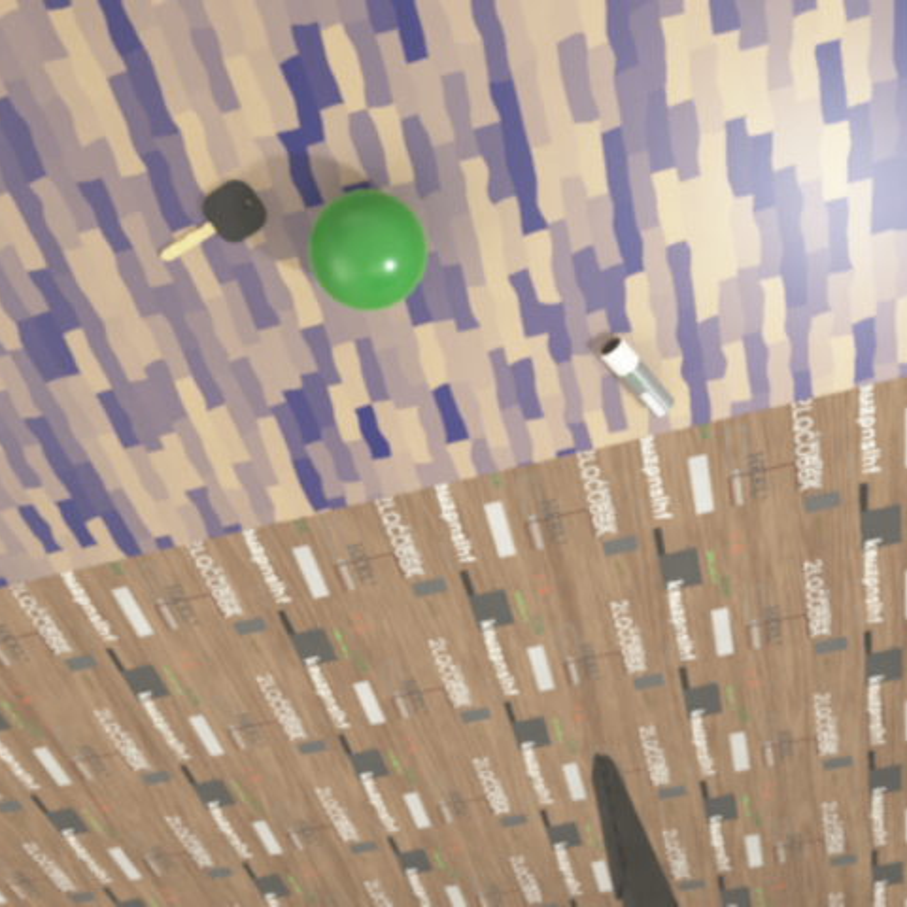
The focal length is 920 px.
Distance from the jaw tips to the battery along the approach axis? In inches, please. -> 13.3 inches
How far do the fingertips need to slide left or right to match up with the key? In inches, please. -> left 2.9 inches
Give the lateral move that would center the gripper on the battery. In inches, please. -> right 5.5 inches
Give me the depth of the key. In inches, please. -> 17.9 inches
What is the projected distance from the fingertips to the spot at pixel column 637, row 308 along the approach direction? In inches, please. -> 13.8 inches
